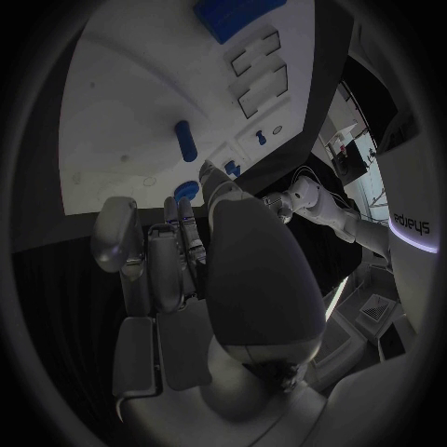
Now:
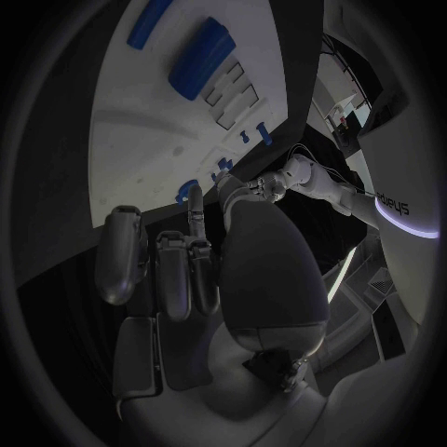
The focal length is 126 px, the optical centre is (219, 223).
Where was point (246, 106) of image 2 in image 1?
[272, 94]
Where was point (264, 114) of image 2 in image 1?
[283, 116]
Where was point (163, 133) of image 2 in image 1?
[167, 91]
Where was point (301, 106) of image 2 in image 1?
[316, 121]
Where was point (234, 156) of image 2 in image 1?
[242, 163]
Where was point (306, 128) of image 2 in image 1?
[310, 153]
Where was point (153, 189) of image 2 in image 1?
[143, 180]
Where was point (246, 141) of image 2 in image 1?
[262, 142]
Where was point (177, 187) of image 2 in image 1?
[173, 186]
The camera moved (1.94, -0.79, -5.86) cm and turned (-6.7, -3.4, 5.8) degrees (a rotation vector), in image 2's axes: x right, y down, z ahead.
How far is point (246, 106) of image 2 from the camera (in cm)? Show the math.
Same point in image 1: (272, 94)
Lens distortion: too large to triangulate
Depth by eye ≈ 15.8 cm
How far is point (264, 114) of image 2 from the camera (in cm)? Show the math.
Same point in image 1: (283, 116)
Lens distortion: too large to triangulate
Depth by eye ≈ 21.3 cm
